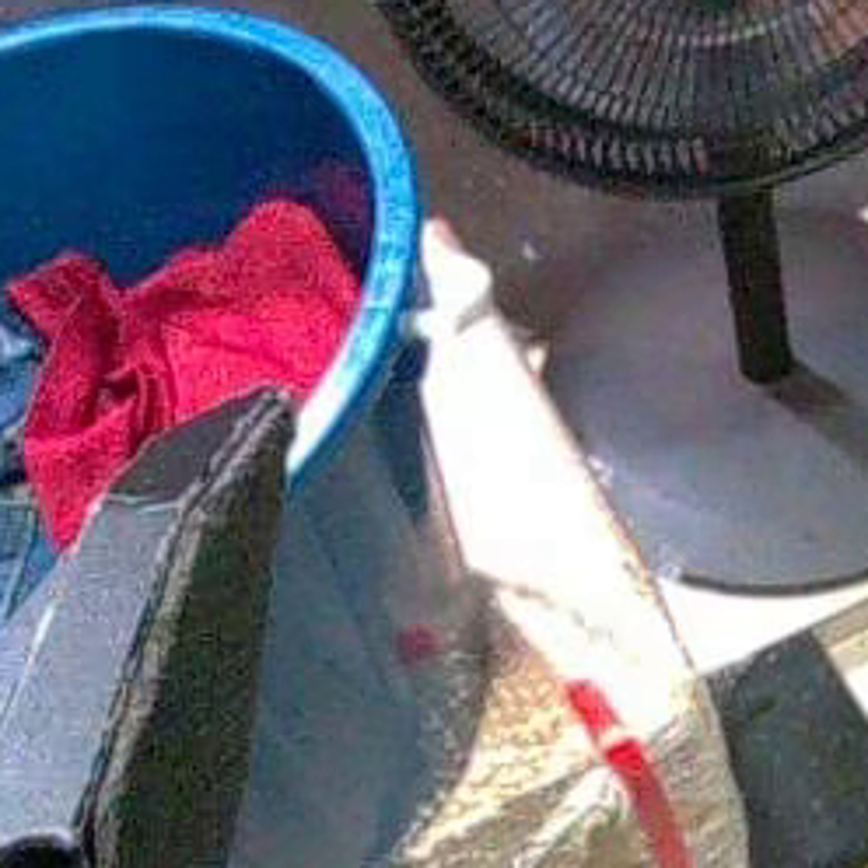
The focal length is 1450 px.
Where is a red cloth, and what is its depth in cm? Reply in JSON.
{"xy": [250, 313], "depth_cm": 62.6}
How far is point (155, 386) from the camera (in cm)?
61.9
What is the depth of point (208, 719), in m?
0.09
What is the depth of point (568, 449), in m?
0.78
